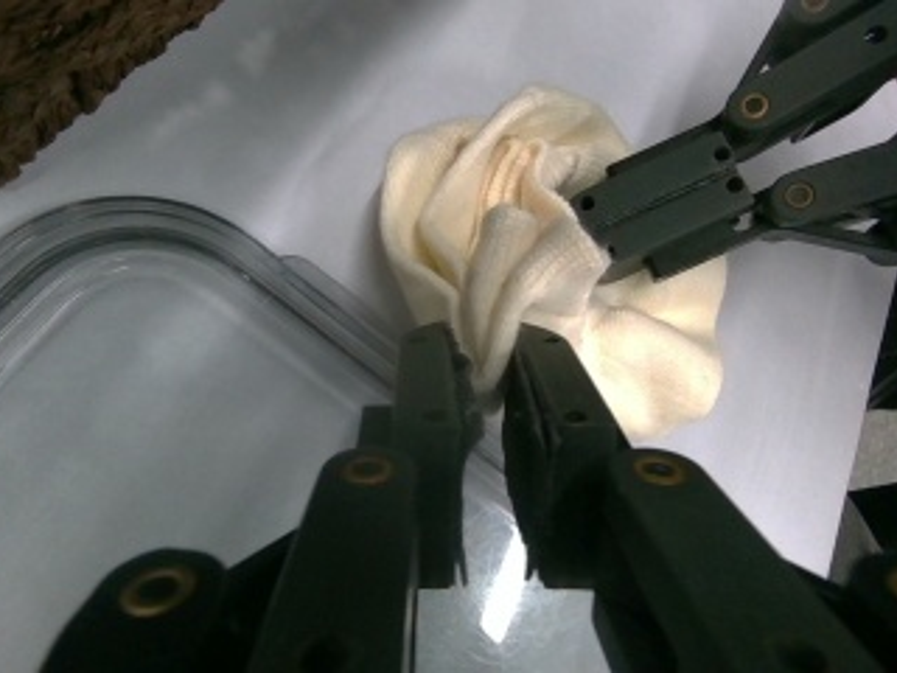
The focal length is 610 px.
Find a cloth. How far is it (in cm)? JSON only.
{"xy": [497, 259], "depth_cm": 9.6}
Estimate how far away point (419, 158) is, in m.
0.104
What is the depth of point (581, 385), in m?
0.083
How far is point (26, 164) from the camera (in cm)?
10.4
